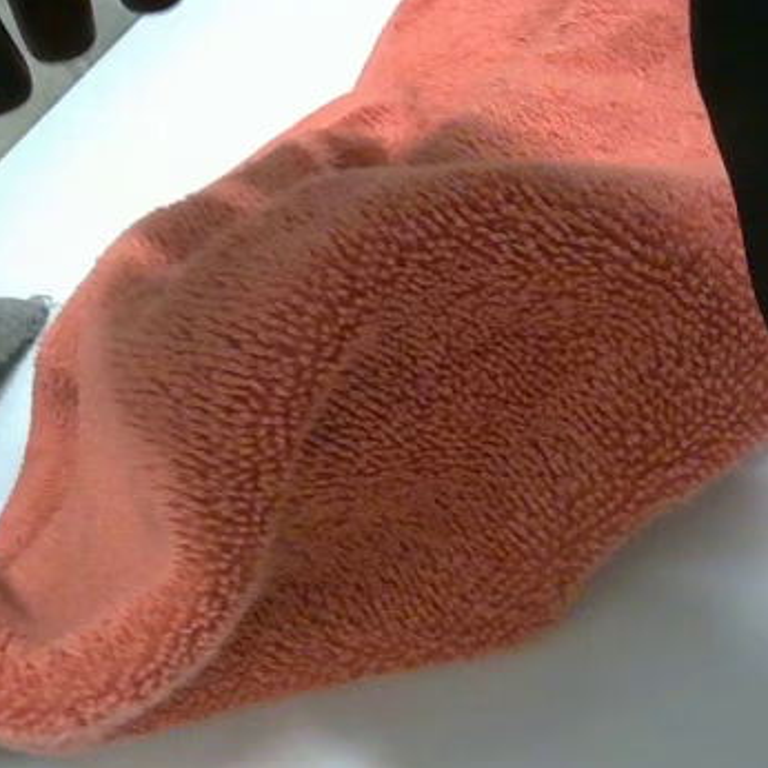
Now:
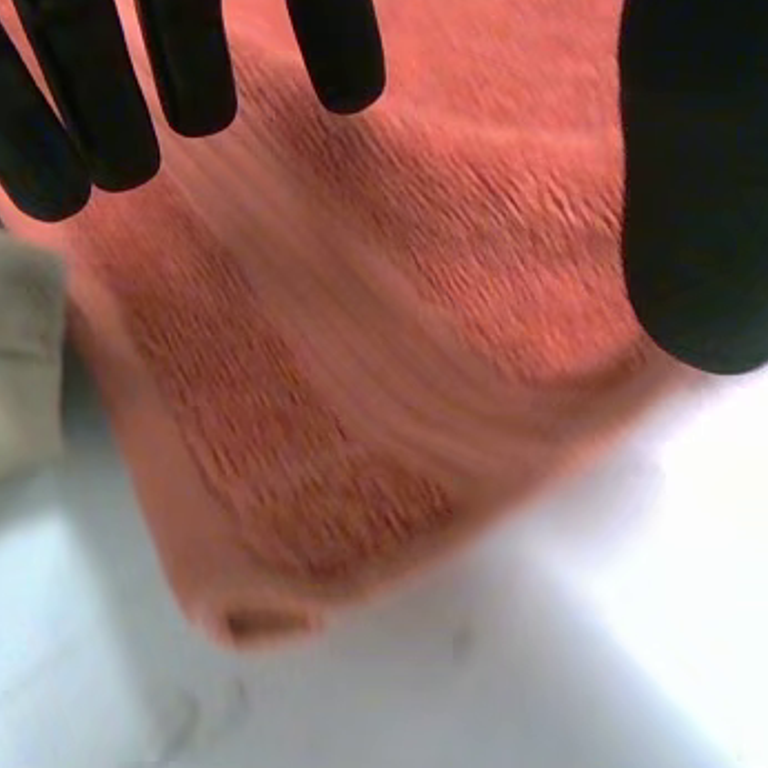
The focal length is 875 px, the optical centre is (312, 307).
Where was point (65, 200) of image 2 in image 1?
moved
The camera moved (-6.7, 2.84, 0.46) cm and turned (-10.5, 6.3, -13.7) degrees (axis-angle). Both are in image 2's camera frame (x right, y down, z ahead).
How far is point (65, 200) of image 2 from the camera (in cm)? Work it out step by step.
Match in image 1: it moved, so can't triangulate
Depth by eye ≈ 13.3 cm
